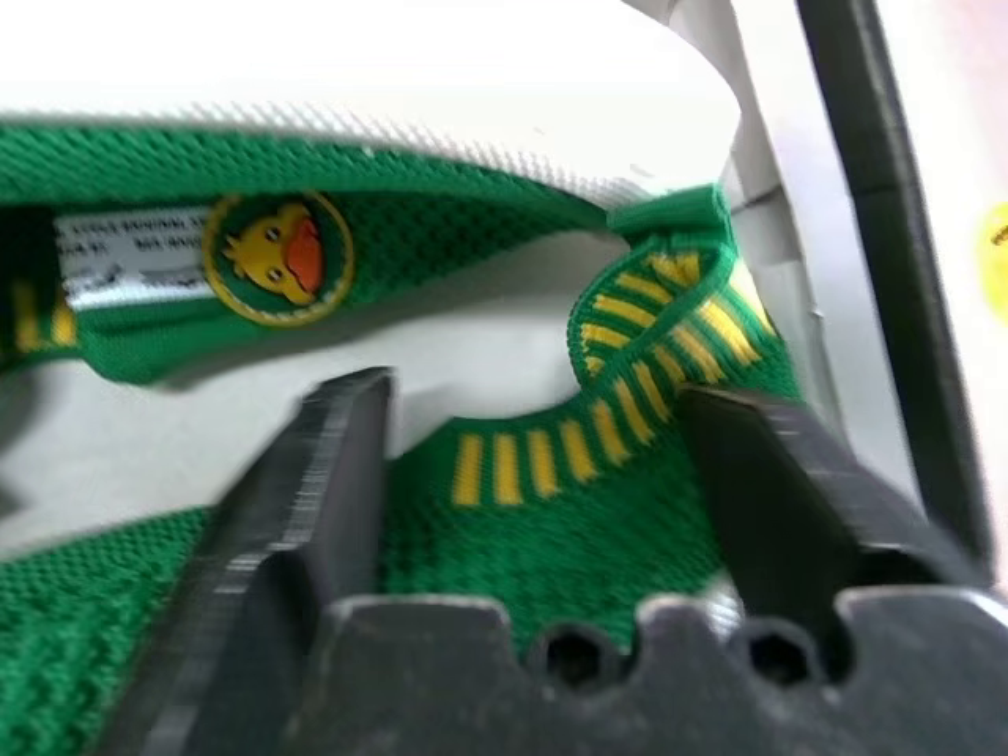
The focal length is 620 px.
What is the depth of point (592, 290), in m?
0.117
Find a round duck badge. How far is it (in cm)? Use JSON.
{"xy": [277, 252], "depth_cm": 11.4}
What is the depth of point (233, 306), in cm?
11.3
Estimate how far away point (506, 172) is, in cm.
9.1
